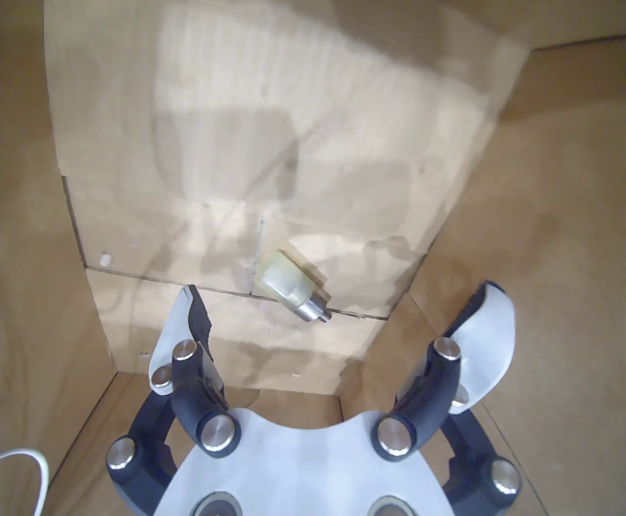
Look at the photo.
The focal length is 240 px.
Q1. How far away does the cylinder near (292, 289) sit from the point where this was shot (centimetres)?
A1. 14.1 cm.

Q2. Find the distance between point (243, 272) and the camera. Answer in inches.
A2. 6.3 in.

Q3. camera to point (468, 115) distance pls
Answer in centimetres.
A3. 11.1 cm.

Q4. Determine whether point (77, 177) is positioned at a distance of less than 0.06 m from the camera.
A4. No.

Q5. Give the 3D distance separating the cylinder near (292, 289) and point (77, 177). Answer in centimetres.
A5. 13.6 cm.

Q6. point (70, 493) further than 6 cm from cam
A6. Yes.

